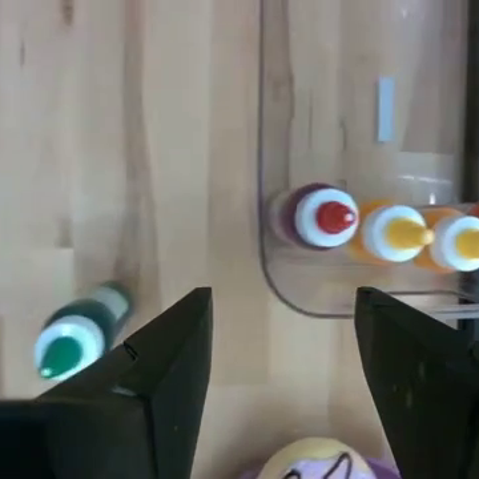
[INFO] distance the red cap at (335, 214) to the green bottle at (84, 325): 5.0 inches
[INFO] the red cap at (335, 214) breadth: 0.6 inches
